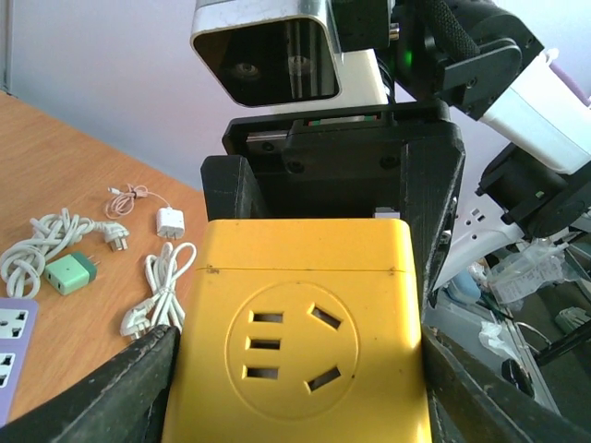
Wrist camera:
end effector tip to the purple power strip seen at (17, 311) distance: 41.4 cm
the adapter seen at (72, 271) lateral displacement: left 28.0 cm
end effector to the adapter seen at (72, 271) axial: 29.8 cm
